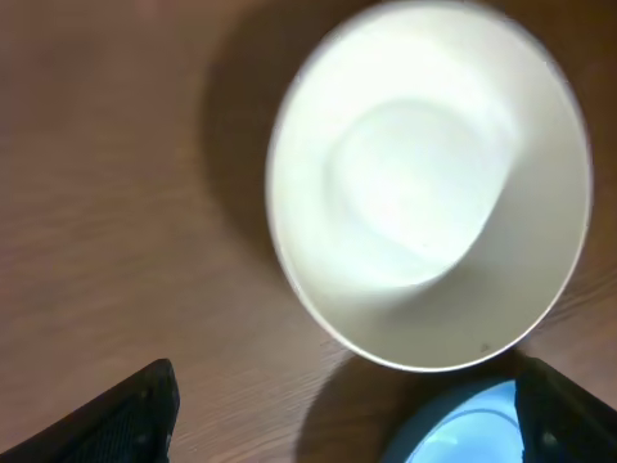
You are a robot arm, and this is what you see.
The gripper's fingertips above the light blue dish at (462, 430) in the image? yes
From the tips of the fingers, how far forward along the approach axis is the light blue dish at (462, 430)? 14.0 centimeters
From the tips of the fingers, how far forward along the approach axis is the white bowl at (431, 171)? 20.1 centimeters
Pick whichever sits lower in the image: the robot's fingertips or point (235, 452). point (235, 452)
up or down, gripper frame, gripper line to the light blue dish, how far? down by 18.3 centimeters
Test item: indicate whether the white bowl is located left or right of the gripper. right
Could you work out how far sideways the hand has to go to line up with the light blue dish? right by 8.9 centimeters
